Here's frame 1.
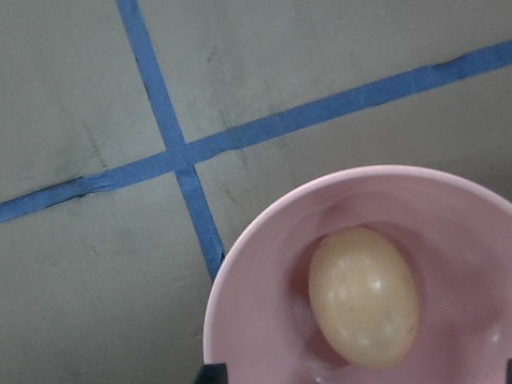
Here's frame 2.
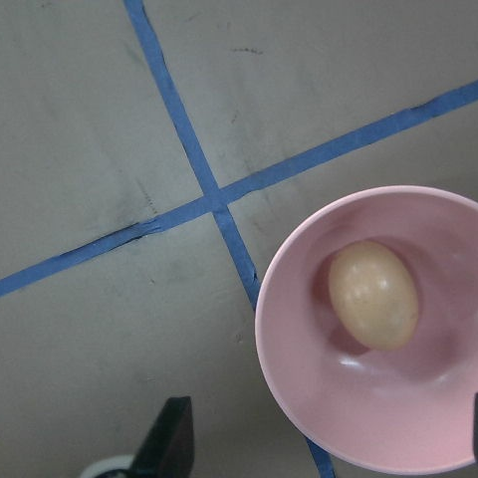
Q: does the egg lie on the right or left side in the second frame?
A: right
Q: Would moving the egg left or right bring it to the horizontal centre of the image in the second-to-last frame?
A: left
